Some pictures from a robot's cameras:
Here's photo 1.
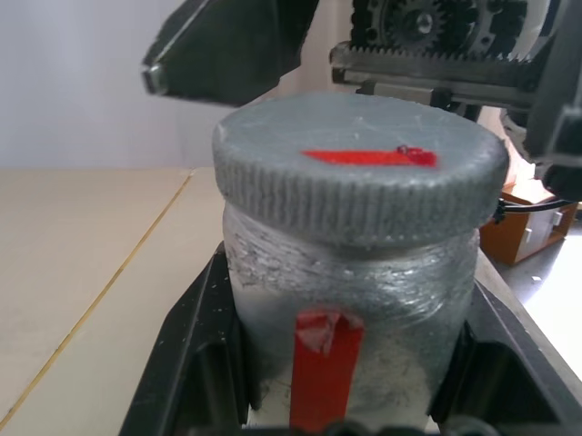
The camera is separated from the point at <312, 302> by 54 millimetres.
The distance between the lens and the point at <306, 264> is 53 millimetres.
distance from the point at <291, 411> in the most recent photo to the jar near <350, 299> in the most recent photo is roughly 27 millimetres
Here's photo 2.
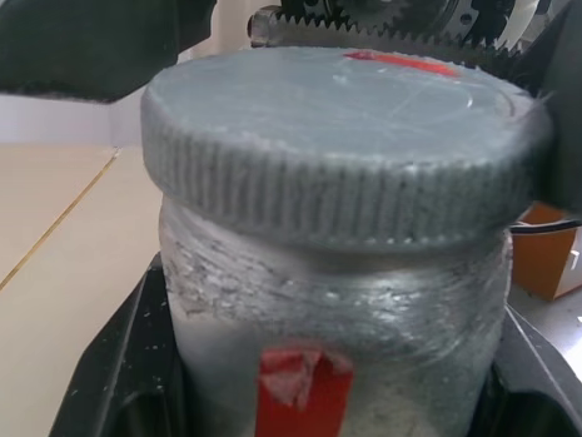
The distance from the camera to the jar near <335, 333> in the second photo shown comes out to 53 millimetres.
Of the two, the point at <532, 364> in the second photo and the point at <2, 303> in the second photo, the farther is the point at <2, 303> in the second photo.
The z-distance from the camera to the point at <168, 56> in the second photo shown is 89 millimetres.
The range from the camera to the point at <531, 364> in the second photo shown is 65 millimetres.
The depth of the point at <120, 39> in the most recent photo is 71 millimetres.
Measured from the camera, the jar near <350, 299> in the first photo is 53 millimetres away.
